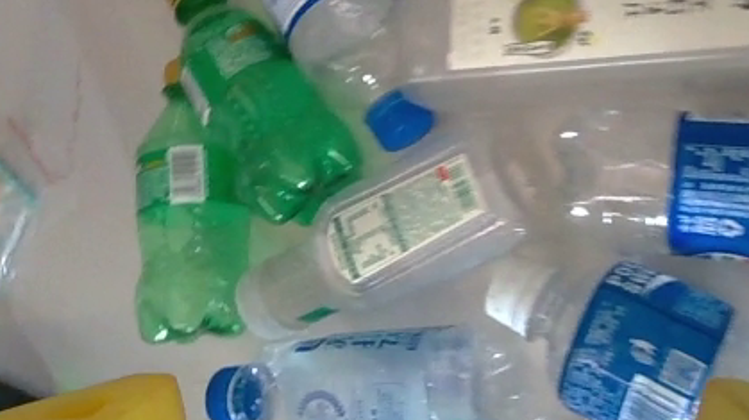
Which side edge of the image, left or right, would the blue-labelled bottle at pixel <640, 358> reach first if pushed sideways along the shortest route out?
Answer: right
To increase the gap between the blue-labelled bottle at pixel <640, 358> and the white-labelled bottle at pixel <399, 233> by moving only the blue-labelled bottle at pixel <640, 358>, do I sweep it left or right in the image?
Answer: right
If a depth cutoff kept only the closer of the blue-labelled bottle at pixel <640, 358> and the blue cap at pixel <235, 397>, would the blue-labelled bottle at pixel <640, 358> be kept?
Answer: yes
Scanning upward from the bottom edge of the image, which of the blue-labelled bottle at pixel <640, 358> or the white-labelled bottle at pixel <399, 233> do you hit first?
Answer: the blue-labelled bottle
